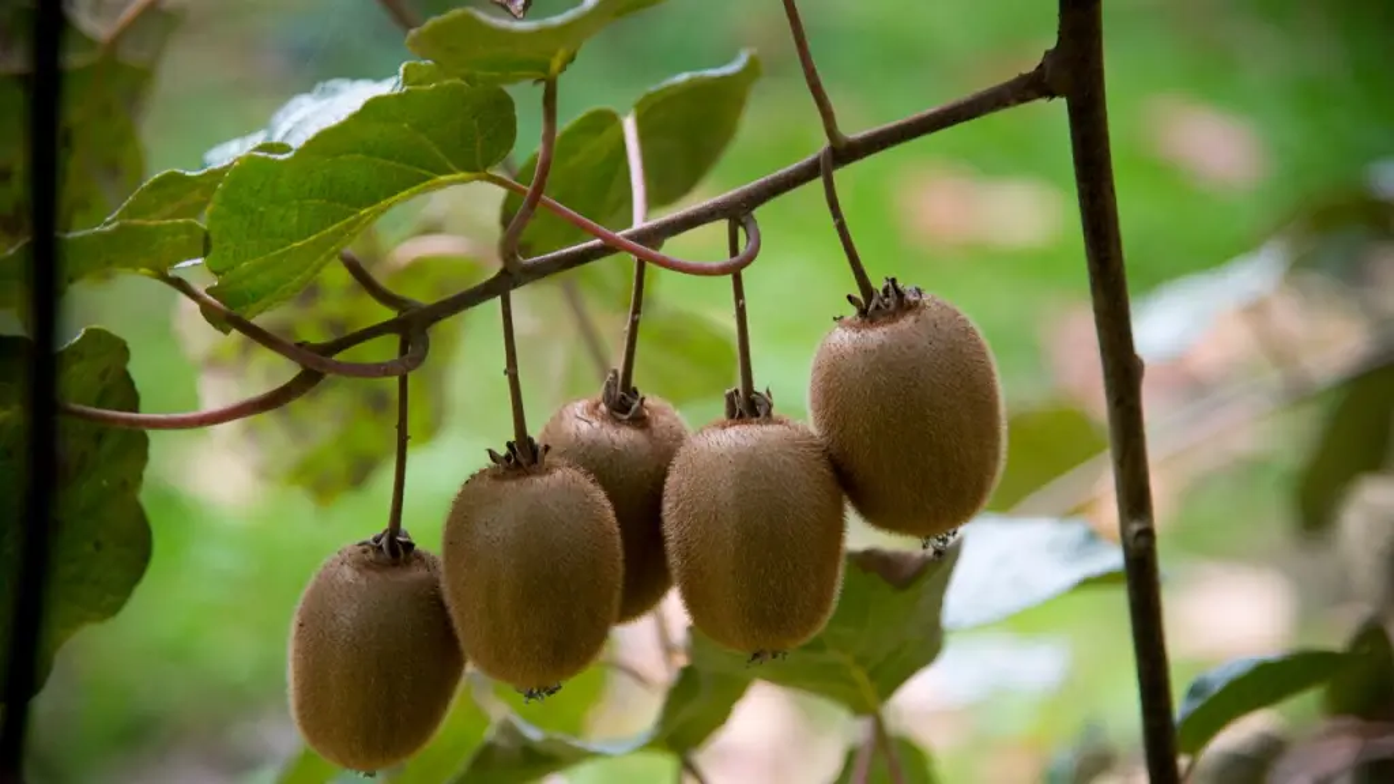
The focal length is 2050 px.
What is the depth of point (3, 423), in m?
0.520
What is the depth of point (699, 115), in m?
0.616
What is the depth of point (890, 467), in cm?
51.2
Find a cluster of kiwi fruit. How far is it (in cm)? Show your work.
Pixel: (654, 530)
Opposite edges: (292, 686), (994, 380)
Span in the image = sqrt((994 - 292)^2 + (686 - 380)^2) = 766 px
Actual span ≈ 19.1 cm
Distance = focal length * actual span / span in the image = 2050 * 19.1 / 766 = 51.1 cm
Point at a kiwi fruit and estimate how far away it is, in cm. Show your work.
Pixel: (910, 411)
Opposite edges: (886, 281), (934, 535)
Span in the image = sqrt((934 - 886)^2 + (535 - 281)^2) = 258 px
Actual span ≈ 6.5 cm
Distance = focal length * actual span / span in the image = 2050 * 6.5 / 258 = 51.6 cm
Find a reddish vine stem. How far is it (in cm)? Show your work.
Pixel: (629, 242)
Opposite edges: (483, 178), (749, 266)
Span in the image = sqrt((749 - 483)^2 + (266 - 178)^2) = 280 px
Actual span ≈ 6.7 cm
Distance = focal length * actual span / span in the image = 2050 * 6.7 / 280 = 49.1 cm
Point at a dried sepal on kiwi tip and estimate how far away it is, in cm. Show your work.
Pixel: (885, 300)
Opposite edges: (833, 319), (922, 290)
Span in the image = sqrt((922 - 833)^2 + (319 - 290)^2) = 94 px
Actual span ≈ 2.4 cm
Distance = focal length * actual span / span in the image = 2050 * 2.4 / 94 = 52.3 cm
